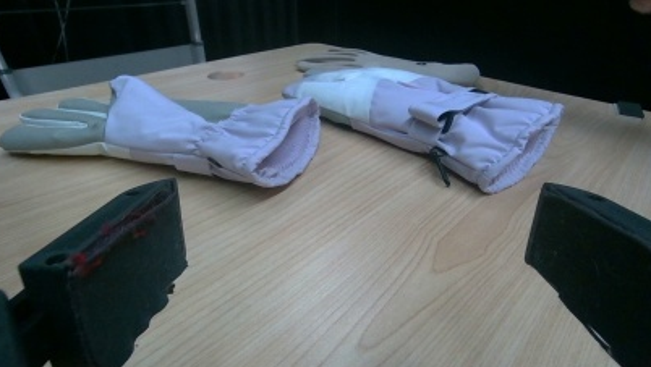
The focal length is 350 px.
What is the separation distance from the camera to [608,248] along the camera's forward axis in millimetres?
67

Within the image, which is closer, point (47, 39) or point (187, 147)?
point (187, 147)

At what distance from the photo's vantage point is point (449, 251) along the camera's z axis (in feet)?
0.631

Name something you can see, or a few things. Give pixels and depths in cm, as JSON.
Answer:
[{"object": "lavender ski gloves", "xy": [222, 136], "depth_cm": 22.9}]

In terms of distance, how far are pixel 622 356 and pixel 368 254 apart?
0.127m

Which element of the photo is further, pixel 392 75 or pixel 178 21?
pixel 178 21

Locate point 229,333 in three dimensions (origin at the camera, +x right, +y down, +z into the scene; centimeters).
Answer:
(-4.0, 6.3, 14.7)

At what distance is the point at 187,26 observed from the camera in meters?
1.054

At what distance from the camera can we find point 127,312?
65mm

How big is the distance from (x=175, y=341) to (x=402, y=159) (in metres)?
0.203

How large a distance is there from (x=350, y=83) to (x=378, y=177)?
0.111m

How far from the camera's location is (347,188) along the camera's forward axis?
24.4 centimetres

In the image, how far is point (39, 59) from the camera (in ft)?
2.924

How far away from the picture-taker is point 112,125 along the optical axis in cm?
25.5

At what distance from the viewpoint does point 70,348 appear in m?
0.055

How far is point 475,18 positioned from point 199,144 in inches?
20.90

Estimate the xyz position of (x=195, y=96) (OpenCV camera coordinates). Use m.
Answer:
(-0.151, -0.101, 0.405)
